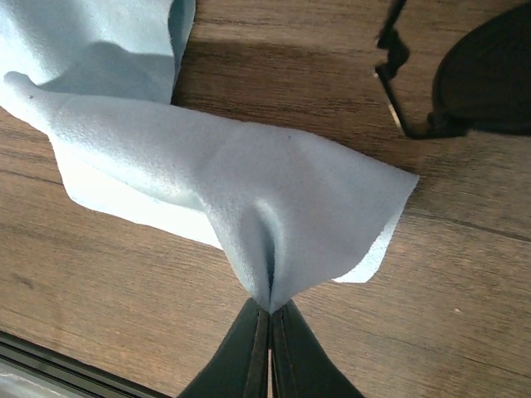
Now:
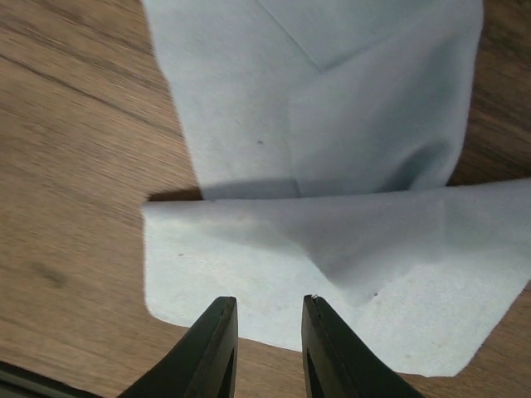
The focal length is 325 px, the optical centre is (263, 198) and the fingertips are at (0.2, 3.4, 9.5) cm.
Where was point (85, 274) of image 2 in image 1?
[35, 276]
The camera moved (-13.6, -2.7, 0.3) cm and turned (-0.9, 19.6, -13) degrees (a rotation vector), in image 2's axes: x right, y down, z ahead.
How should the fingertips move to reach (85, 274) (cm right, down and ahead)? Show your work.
In image 1: (35, 276)
Lens distortion: small
Without the rotation = (35, 276) rotated by (0.9, -19.6, 13) degrees = (-213, 211)
Disparity in x = -213 - 85 = -298 px
Pixels from centre = -213 - 263 = -476 px
Depth = (focal length × move right - pixels from centre × move ahead) / disparity = (325 × (-13.6) - (-476) × 0.3) / (-298) = (-4420 - (-142.8)) / (-298) = -4277.2 / (-298) = 14.4 cm
Right of the camera = (x - centre x) × depth / focal length = (85 - 263) × 14.4 / 325 = -7.9 cm
Down from the camera = (y - centre y) × depth / focal length = (274 - 198) × 14.4 / 325 = 3.4 cm
Offset = (right, down, depth) - fingertips = (-7.9, 3.4, 14.4) - (0.2, 3.4, 9.5) = (-8.1, 0.0, 4.9) cm
Between the fingers? no
